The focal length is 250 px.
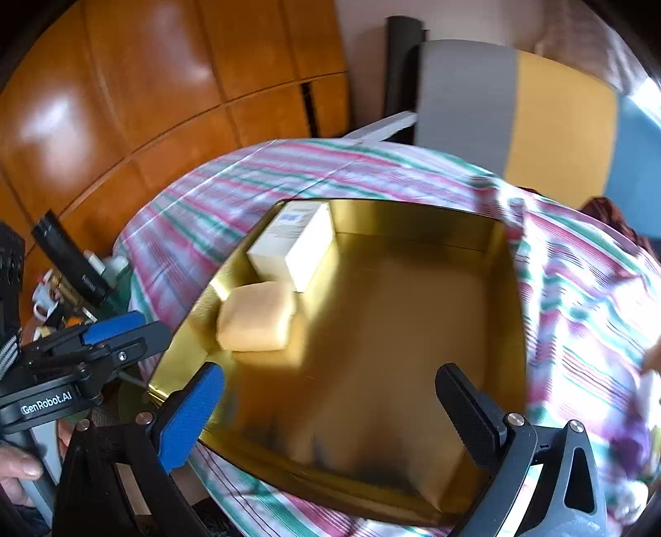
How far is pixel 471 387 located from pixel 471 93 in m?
0.931

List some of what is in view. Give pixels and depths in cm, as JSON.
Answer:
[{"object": "folded yellow cloth", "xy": [256, 318], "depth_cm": 20.3}, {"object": "shallow gold tray", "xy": [413, 331], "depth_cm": 21.2}, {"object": "cream box", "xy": [293, 248], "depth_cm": 23.4}]

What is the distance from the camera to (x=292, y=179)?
0.444m

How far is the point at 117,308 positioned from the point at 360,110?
135.3 centimetres

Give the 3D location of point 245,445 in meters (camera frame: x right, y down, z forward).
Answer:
(-0.067, 0.125, 0.168)

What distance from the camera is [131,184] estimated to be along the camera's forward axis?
54.7cm

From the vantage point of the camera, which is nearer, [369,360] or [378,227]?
[369,360]

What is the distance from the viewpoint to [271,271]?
0.812ft

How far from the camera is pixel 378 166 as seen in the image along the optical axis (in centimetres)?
41.3

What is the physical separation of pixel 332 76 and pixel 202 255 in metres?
1.135

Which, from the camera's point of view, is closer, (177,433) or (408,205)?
(177,433)

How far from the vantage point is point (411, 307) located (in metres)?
0.228

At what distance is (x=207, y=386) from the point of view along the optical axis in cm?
9.1

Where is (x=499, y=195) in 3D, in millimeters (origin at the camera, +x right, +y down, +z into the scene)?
(250, -138, 294)

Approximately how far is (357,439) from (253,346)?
115 millimetres

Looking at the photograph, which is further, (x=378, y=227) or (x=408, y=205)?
(x=378, y=227)

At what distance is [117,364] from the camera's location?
9.1cm

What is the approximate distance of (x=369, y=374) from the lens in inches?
7.70
